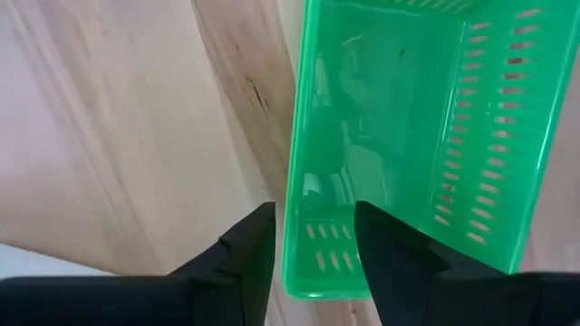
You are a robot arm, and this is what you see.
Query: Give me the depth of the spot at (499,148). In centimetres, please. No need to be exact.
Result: 15
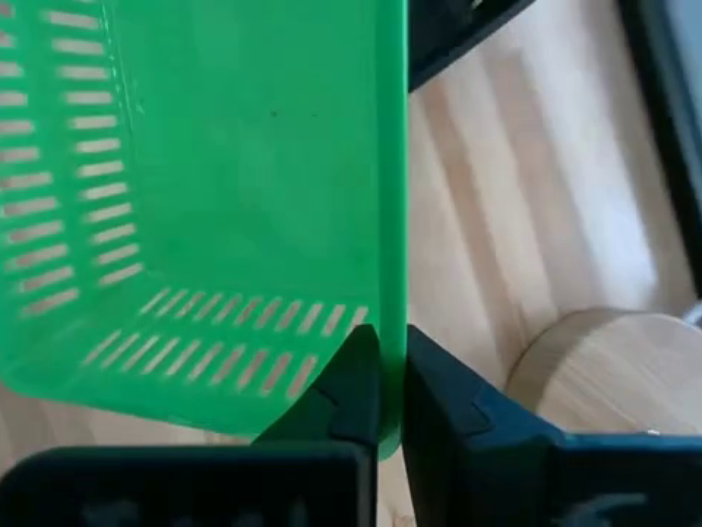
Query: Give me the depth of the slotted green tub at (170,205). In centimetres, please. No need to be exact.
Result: 18
